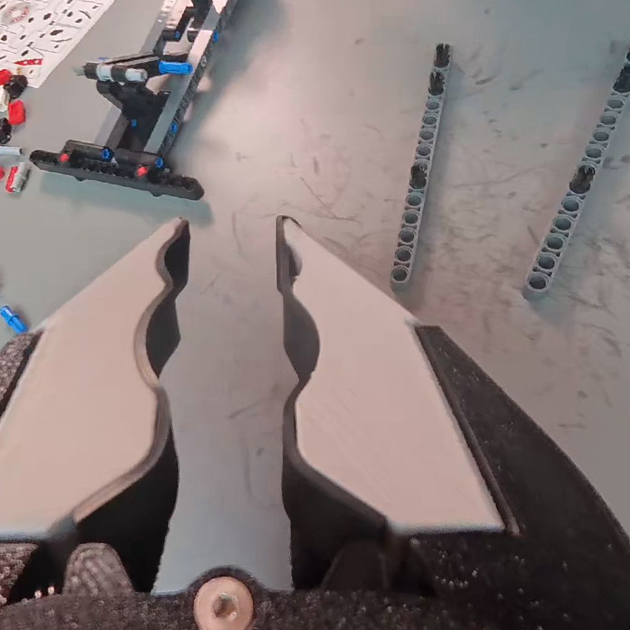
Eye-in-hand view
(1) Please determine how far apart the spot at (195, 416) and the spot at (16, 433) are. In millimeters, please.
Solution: 114 mm
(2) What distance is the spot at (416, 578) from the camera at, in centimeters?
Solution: 6.8 cm
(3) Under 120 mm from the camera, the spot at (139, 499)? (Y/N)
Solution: Y
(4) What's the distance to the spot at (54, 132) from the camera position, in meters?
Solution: 0.263 m
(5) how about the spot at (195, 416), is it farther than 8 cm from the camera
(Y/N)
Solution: Y
